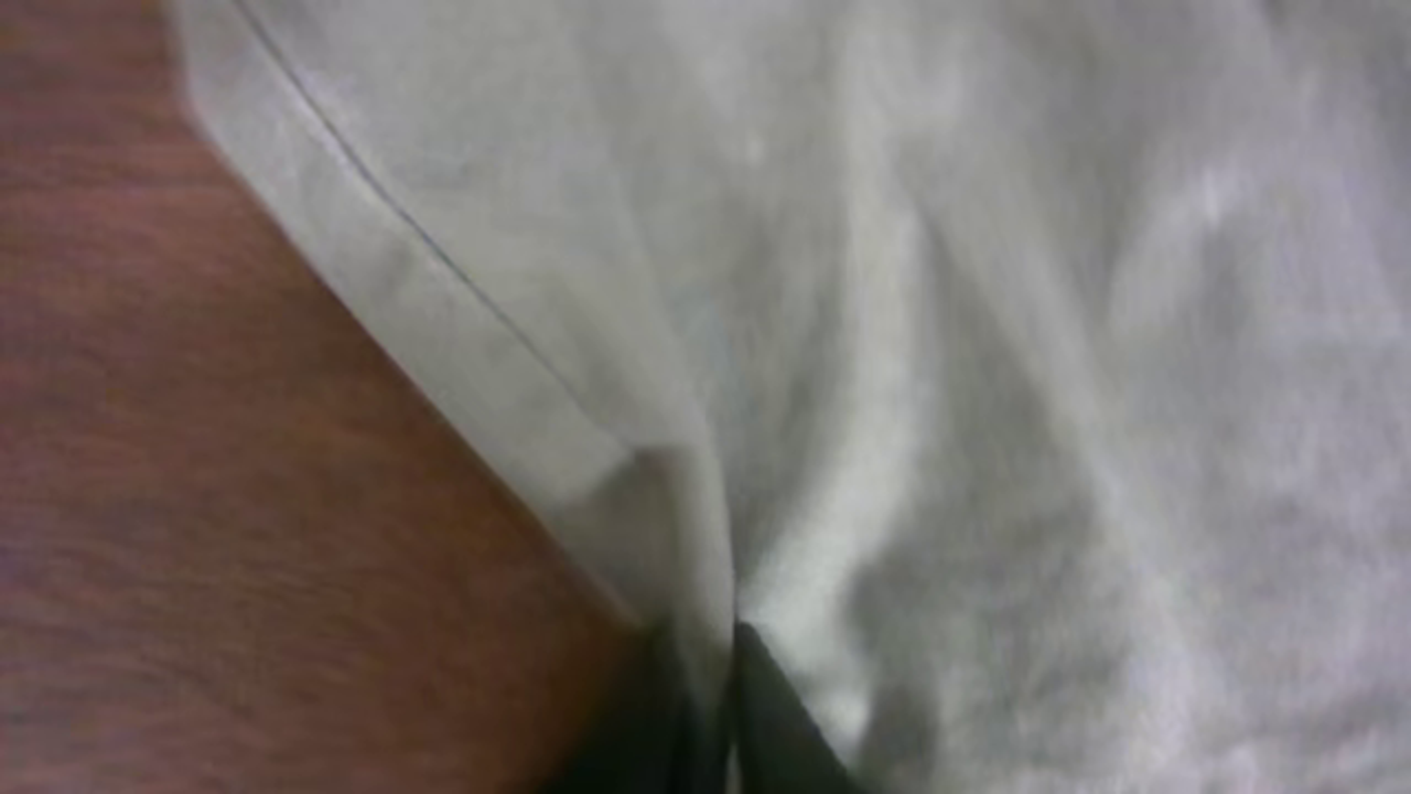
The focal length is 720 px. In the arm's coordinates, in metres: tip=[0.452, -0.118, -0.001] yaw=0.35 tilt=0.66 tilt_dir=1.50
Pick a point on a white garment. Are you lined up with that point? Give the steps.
White garment: at (889, 294)
Spot straight below the gripper: (681, 647)
Offset right in the image ≈ 0.037 m
Offset up in the image ≈ 0.057 m
Image right, in the arm's axes = (cos(yaw), sin(yaw)) = (cos(0.35), sin(0.35)) = (0.939, 0.343)
Image up, in the arm's axes = (-sin(yaw), cos(yaw)) = (-0.343, 0.939)
Move = offset right * image right + offset up * image up = 0.037 * (0.939, 0.343) + 0.057 * (-0.343, 0.939) = (0.015, 0.066) m
Goal = tip + move = (0.452, -0.118) + (0.015, 0.066) = (0.467, -0.052) m
Length of the move = sqrt(0.015^2 + 0.066^2) = 0.068 m
Lined up (within 0.02 m)? 0.068 >= 0.02, so no
